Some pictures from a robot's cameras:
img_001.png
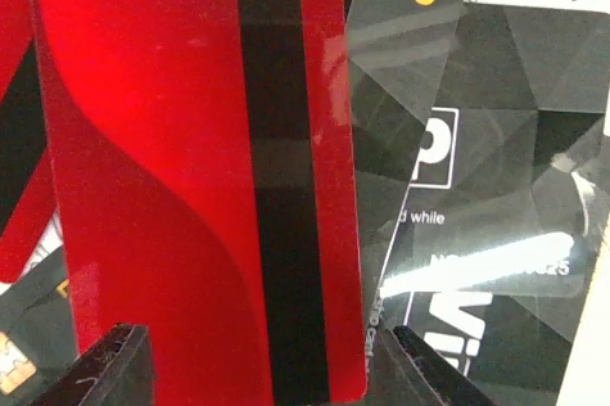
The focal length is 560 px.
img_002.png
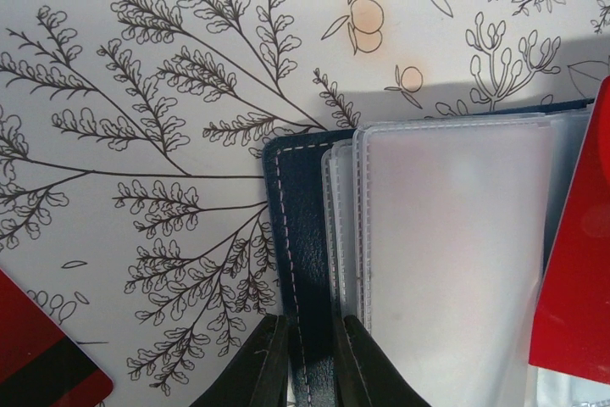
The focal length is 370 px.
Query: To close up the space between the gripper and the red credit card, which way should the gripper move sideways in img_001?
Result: Left.
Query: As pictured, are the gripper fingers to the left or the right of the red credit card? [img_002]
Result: Left.
